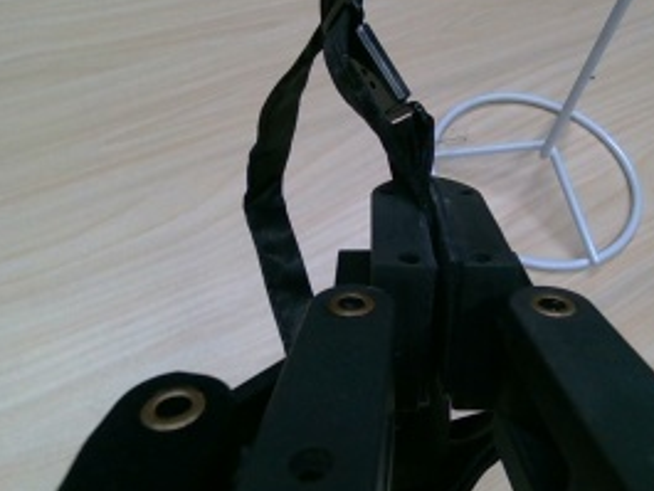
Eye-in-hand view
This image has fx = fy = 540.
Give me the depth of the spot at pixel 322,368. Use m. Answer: Around 0.07 metres.
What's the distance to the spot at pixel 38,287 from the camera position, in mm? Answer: I'd estimate 283 millimetres.
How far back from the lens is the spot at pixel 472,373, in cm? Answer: Close to 9 centimetres.
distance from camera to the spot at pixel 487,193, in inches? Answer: The spot at pixel 487,193 sits about 13 inches away.
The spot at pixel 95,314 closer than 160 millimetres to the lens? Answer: no
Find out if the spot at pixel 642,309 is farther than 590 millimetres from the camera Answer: no
